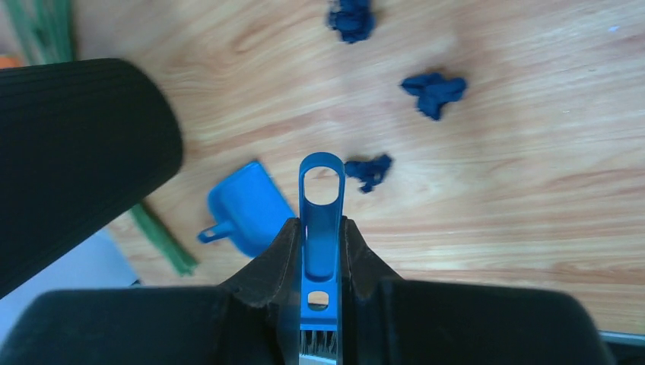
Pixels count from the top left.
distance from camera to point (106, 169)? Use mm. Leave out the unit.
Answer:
349
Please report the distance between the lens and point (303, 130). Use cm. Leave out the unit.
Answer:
35.0
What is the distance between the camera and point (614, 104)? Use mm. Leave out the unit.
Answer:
222
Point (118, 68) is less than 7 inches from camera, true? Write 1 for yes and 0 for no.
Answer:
0
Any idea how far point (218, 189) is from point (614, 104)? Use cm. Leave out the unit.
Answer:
41.3
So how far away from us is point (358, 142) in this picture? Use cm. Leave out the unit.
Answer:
32.7
